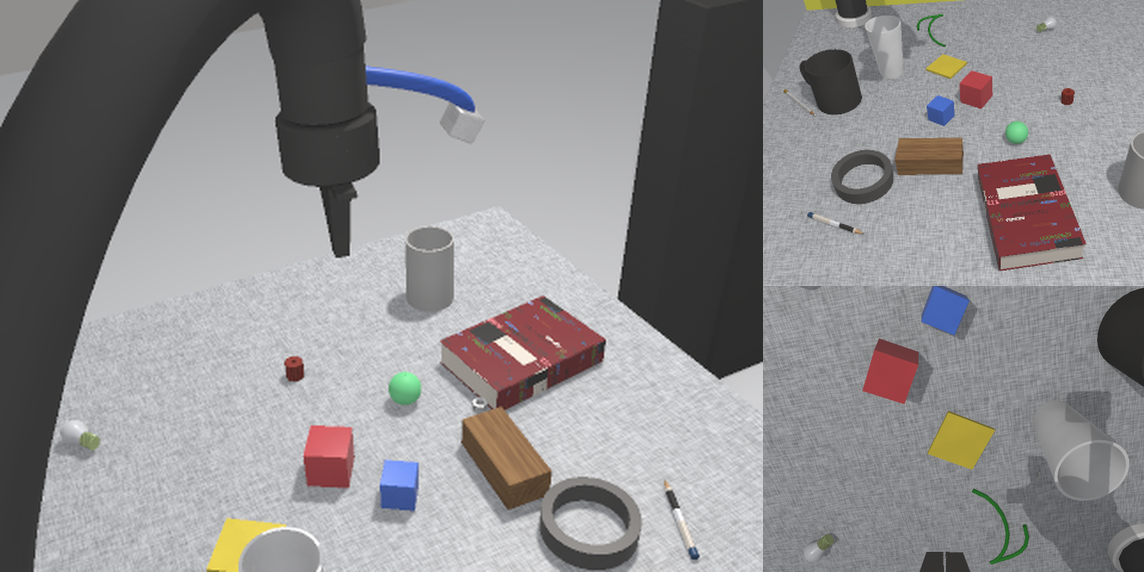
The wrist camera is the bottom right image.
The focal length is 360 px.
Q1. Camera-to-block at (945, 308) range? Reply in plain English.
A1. Roughly 34.7 centimetres.

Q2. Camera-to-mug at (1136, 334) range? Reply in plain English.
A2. Roughly 34.0 centimetres.

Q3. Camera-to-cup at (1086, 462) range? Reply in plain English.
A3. Roughly 40.9 centimetres.

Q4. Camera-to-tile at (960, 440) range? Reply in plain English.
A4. Roughly 45.5 centimetres.

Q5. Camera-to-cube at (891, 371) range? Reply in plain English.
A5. Roughly 36.2 centimetres.

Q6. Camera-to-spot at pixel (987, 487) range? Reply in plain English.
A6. Roughly 49.9 centimetres.

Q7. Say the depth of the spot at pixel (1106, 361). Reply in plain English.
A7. The depth is 42.6 centimetres.

